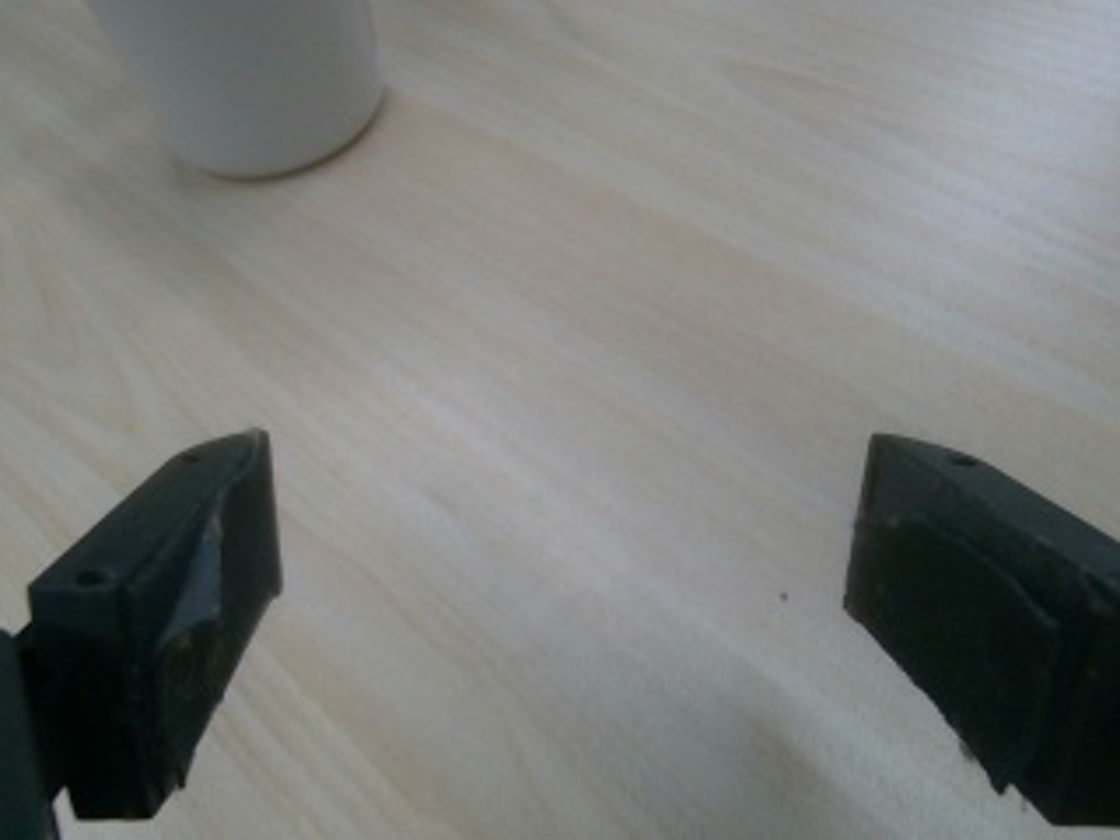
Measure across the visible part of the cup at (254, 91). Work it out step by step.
Actual size ≈ 6.6 cm
Endpoints: (145, 91), (383, 91)
Size in the image = 383 - 145 = 238 px
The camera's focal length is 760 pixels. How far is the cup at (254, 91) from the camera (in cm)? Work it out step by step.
Distance from the camera = focal length * actual size / size in the image = 760 * 6.6 / 238 = 21.1 cm
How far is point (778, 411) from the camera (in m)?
0.161
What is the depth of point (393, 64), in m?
0.250
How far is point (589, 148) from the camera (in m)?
0.215
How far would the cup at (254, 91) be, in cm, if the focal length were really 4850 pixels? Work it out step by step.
Distance from the camera = focal length * actual size / size in the image = 4850 * 6.6 / 238 = 134.5 cm
